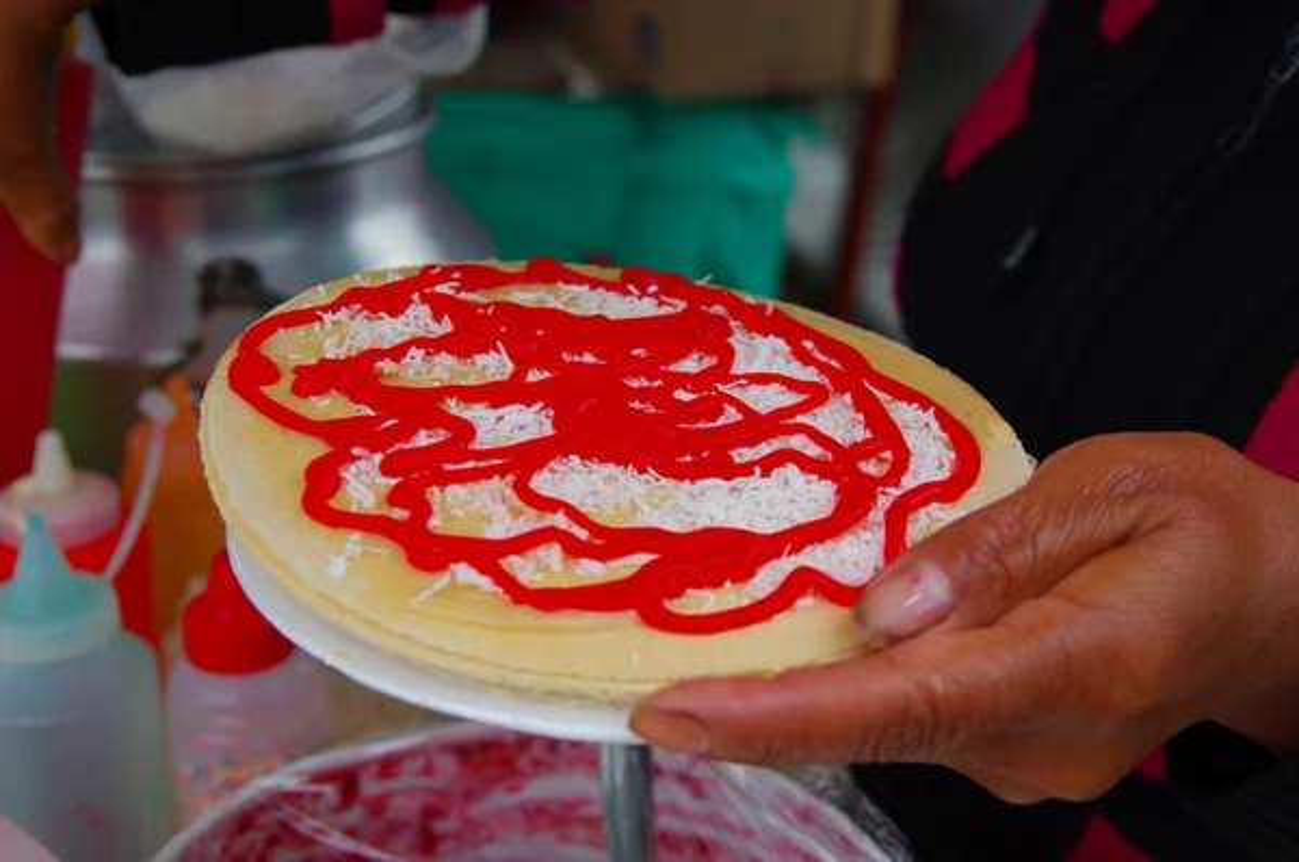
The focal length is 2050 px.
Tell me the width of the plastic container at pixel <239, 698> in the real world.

0.044 m

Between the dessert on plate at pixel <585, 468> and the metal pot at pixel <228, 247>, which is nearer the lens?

The dessert on plate

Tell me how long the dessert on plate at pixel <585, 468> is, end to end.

0.181 m

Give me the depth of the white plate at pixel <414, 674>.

0.418 m

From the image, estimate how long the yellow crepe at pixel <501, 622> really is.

0.160 m

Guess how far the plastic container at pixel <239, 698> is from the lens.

0.555 m

